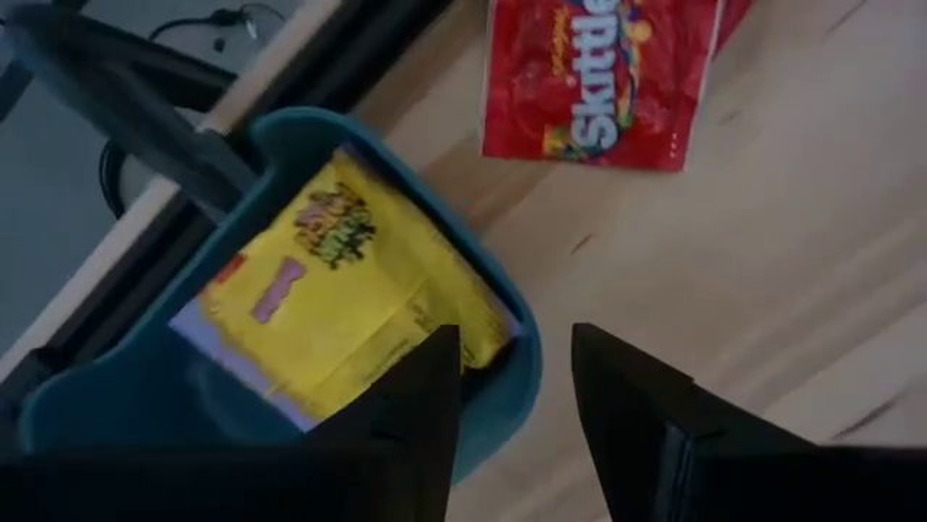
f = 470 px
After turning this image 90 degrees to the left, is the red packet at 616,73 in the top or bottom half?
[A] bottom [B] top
[B] top
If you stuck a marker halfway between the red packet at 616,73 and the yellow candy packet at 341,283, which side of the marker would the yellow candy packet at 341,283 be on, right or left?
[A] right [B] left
[B] left
